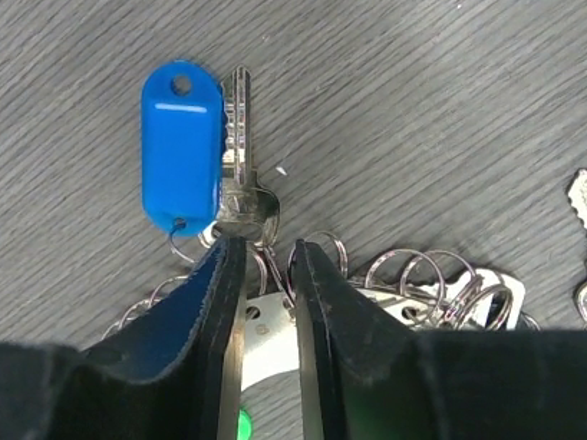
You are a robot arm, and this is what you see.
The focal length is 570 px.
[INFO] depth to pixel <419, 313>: 6.5 in
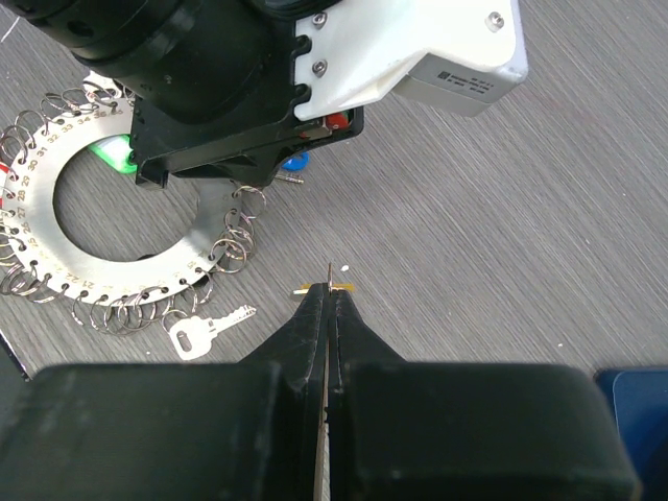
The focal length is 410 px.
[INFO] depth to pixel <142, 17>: 4.3 in
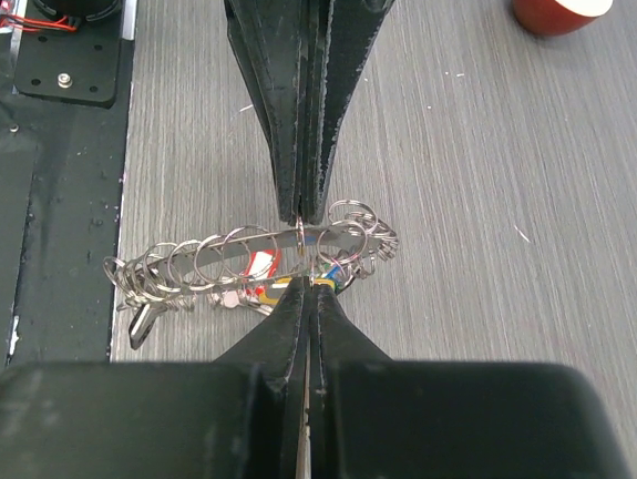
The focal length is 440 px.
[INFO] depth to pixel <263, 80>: 4.7 in
